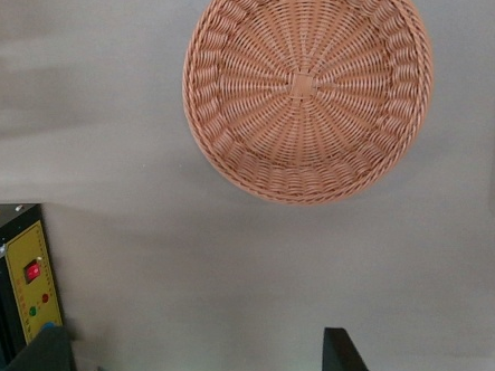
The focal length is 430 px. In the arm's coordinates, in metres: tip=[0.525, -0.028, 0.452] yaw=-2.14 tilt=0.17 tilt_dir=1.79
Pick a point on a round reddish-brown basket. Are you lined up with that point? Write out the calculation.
Round reddish-brown basket: pixel (308, 67)
Going straight down, the gripper lands at: (257, 143)
Offset right in the picture: about 0.064 m
Offset up in the picture: about 0.097 m
Picture right, in the arm's axes = (cos(yaw), sin(yaw)) = (cos(-2.14), sin(-2.14)) = (-0.539, -0.842)
Picture up, in the arm's axes = (-sin(yaw), cos(yaw)) = (0.842, -0.539)
Move = offset right * picture right + offset up * picture up = 0.064 * (-0.539, -0.842) + 0.097 * (0.842, -0.539) = (0.047, -0.106) m
Target = tip + move = (0.525, -0.028) + (0.047, -0.106) = (0.572, -0.134) m
Length of the move = sqrt(0.047^2 + (-0.106)^2) = 0.116 m
Lined up (within 0.02 m)? 0.116 >= 0.02, so no
